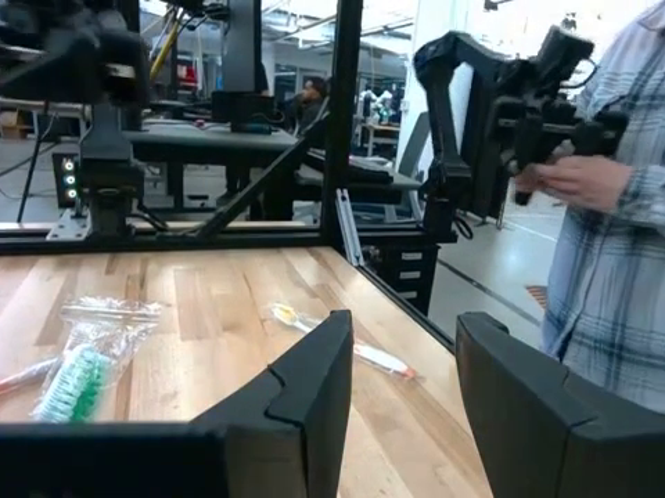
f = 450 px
If I'm looking through this camera, how far away is the spot at pixel (112, 318)?
1. 10 centimetres
2. 40 centimetres
3. 79 centimetres
4. 20 centimetres
-> 2. 40 centimetres
distance from the spot at pixel (351, 28) to the spot at pixel (60, 404)?
1. 117 centimetres
2. 62 centimetres
-> 2. 62 centimetres
Who's closer to the camera, the spot at pixel (355, 299) or the spot at pixel (43, 347)?
1. the spot at pixel (43, 347)
2. the spot at pixel (355, 299)
-> 1. the spot at pixel (43, 347)
Estimate the camera's range to the spot at pixel (351, 28).
1. 19 centimetres
2. 131 centimetres
3. 69 centimetres
4. 36 centimetres
-> 3. 69 centimetres
Tell me which of the spot at pixel (470, 365) and the spot at pixel (58, 212) is more distant from the lens.
1. the spot at pixel (470, 365)
2. the spot at pixel (58, 212)
-> 2. the spot at pixel (58, 212)
How far away does the spot at pixel (60, 404) sit from the point where this was shot?
1. 14 centimetres
2. 3 centimetres
3. 6 centimetres
4. 31 centimetres
-> 4. 31 centimetres
